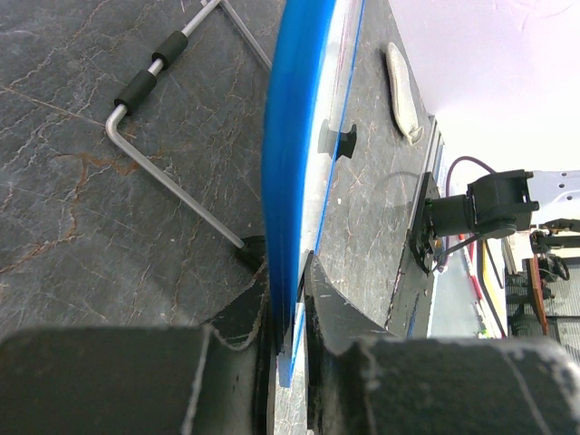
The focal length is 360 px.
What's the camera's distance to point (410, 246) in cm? approximately 50.6 cm
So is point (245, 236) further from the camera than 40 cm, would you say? no
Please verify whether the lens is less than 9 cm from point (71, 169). no
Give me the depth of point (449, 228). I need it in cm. approximately 54.9 cm
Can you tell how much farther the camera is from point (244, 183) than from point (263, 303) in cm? approximately 14.8 cm
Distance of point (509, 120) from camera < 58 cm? no
